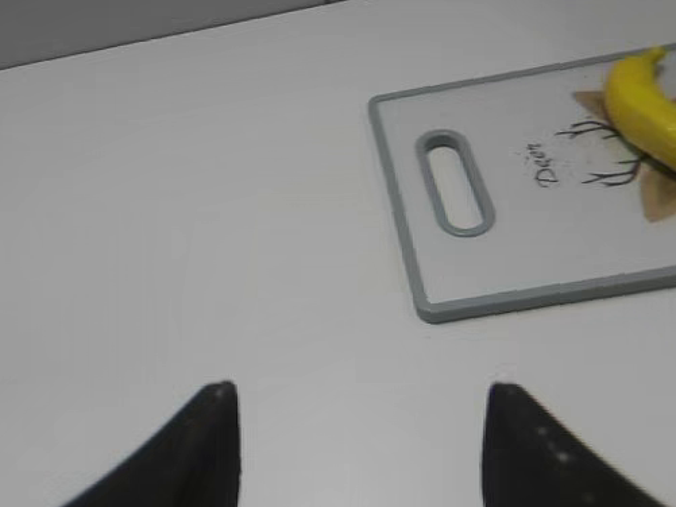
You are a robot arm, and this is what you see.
Euclidean point (601, 379)–point (524, 185) (inches): 6
point (279, 34) camera distance (inches): 25
far object point (614, 237) vs point (58, 175): point (58, 175)
point (601, 379) distance from viewpoint (inches): 15
depth reading for point (524, 185) (inches): 18
camera distance difference point (323, 390) vs point (541, 467) (inches): 12
